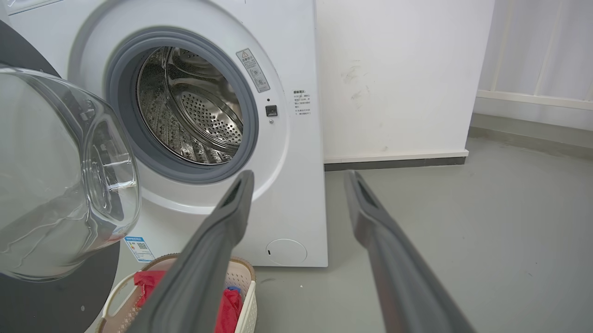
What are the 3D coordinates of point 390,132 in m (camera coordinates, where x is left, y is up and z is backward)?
(-0.439, 0.138, -1.049)

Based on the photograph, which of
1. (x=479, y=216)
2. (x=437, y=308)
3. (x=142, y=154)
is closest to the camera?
(x=437, y=308)

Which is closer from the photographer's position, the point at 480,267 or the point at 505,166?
the point at 480,267

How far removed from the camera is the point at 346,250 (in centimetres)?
73.0

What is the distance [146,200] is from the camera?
0.590m

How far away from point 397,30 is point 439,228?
0.741m

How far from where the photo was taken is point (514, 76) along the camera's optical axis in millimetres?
1202

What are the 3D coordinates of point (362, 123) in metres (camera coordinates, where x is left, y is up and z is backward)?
(-0.308, 0.178, -1.046)

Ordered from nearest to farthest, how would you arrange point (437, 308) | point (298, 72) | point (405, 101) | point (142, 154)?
point (437, 308)
point (298, 72)
point (142, 154)
point (405, 101)

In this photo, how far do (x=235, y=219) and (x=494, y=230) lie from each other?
94.6 centimetres

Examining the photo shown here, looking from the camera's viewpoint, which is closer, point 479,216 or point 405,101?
point 479,216

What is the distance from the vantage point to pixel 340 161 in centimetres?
113.0

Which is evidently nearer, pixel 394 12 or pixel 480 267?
pixel 480 267

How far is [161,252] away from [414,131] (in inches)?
42.98

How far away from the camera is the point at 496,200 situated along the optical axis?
0.846m

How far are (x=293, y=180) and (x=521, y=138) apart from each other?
4.461 feet

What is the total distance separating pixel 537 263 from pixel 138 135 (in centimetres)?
111.6

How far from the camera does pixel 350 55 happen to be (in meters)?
0.922

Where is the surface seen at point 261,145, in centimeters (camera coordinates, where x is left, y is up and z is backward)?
(7.2, 3.8, -50.7)

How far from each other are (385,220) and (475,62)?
3.725 ft

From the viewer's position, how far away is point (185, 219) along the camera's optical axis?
0.611 m

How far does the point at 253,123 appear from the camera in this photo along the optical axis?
0.483 m

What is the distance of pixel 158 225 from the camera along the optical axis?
63.6 centimetres
